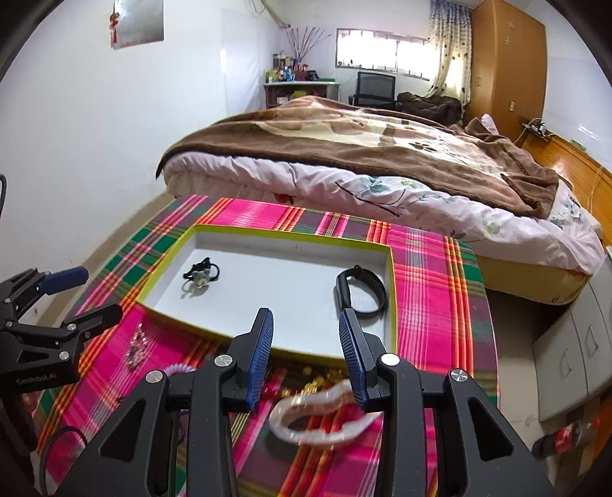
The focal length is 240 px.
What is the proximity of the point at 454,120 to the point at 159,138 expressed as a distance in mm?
2608

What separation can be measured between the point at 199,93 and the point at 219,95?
24.6 centimetres

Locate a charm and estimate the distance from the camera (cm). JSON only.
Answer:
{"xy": [201, 277], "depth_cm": 26.1}

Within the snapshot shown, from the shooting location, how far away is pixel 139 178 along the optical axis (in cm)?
117.9

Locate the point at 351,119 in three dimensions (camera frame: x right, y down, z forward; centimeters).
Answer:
(24.3, -70.7, 105.1)

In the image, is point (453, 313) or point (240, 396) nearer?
point (240, 396)

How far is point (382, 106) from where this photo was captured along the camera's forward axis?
79.60 inches

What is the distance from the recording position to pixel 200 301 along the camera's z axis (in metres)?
0.260

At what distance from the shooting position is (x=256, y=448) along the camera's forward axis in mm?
148

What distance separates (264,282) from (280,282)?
2.0 centimetres

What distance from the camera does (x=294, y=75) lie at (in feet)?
6.911

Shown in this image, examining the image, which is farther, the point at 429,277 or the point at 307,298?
the point at 429,277

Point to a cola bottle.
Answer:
(566, 436)

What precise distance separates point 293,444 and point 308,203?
595mm

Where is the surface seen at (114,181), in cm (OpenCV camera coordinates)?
(-112.1, -44.4, 100.1)

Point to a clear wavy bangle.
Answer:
[318, 417]

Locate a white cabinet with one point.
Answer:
(574, 344)

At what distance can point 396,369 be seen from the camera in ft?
0.226

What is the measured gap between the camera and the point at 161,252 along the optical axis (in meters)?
0.327

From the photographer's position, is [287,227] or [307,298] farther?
[287,227]

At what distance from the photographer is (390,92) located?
1.969 meters

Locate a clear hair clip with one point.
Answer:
[136, 348]

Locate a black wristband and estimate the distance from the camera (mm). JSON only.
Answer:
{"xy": [360, 293], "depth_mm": 268}
